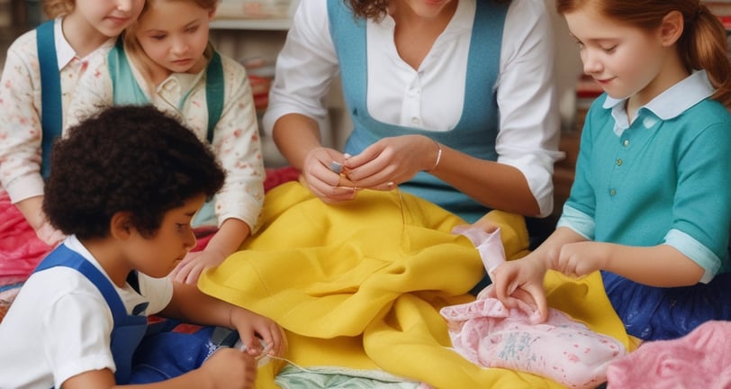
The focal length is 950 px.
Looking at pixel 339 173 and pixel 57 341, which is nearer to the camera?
pixel 57 341

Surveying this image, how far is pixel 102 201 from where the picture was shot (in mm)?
1178

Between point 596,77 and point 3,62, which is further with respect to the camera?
point 3,62

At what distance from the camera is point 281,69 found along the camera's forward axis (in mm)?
1911

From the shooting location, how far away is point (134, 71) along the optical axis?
1673 millimetres

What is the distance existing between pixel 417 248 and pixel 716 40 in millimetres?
535

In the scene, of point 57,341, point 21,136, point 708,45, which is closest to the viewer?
point 57,341

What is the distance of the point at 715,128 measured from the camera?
4.36 ft

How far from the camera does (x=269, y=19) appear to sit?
2354 mm

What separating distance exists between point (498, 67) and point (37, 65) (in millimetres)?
807

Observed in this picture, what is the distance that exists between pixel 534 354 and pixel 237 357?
0.39 metres

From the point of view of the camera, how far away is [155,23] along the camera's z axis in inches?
63.4

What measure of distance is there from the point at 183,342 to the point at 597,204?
2.22 feet

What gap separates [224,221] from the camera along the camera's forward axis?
5.38 feet

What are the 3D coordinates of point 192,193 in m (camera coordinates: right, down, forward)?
(-0.22, 0.00, 1.23)

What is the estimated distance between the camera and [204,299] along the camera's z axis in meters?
1.44

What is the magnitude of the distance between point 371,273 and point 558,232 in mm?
333

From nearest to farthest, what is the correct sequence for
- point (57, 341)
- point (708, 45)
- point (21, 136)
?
point (57, 341) < point (708, 45) < point (21, 136)

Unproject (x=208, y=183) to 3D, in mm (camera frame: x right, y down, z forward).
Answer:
(-205, -15, 1245)

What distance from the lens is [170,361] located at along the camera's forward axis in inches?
52.0

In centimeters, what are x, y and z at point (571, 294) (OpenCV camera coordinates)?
(31, 15, 145)

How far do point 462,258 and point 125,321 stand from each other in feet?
1.67

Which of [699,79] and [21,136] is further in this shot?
[21,136]
